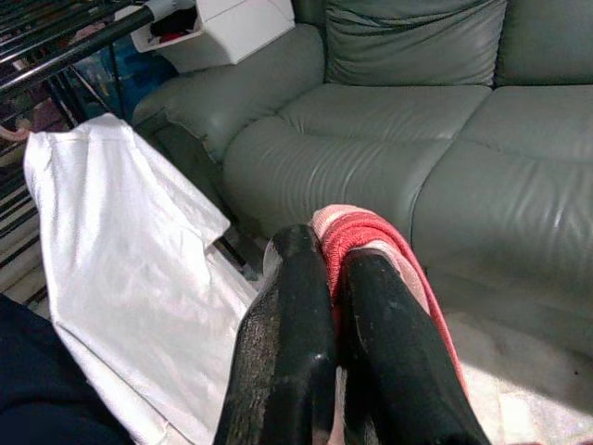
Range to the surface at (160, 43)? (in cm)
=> 107 centimeters
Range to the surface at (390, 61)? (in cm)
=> 103 centimeters
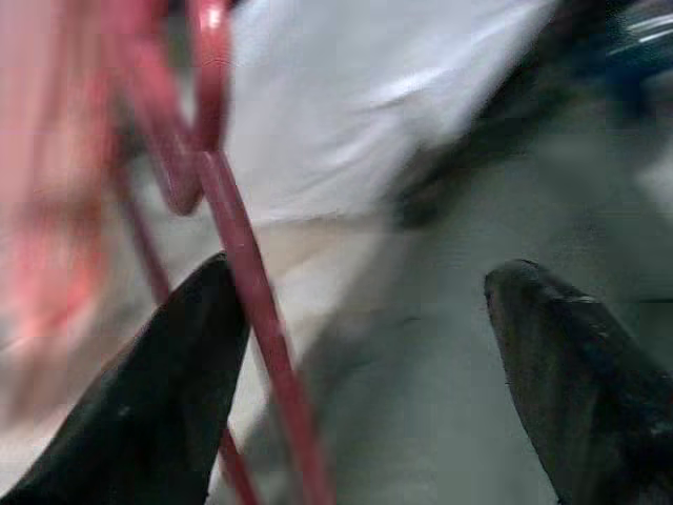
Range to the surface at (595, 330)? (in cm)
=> 7 centimeters
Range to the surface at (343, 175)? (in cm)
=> 94 centimeters
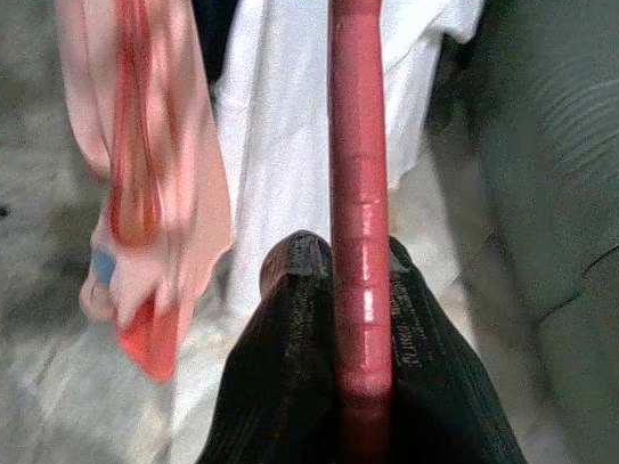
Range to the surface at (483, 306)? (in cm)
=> 90 centimeters
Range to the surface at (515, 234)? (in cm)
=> 91 centimeters
